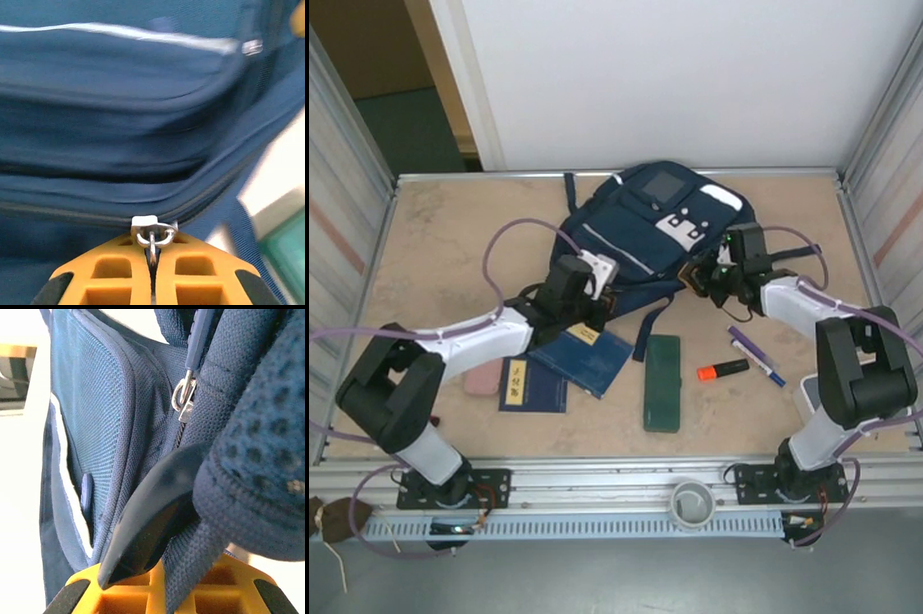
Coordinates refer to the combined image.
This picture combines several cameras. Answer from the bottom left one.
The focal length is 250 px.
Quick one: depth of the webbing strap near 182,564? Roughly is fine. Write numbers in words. fifty-seven millimetres
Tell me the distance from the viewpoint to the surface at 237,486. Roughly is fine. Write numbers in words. forty-seven millimetres
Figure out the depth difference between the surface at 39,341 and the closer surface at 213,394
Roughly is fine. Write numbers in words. five hundred forty-eight millimetres
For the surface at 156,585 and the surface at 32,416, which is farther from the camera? the surface at 32,416
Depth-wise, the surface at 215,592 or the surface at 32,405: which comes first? the surface at 215,592
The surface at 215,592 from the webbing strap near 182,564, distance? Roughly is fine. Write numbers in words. eleven millimetres
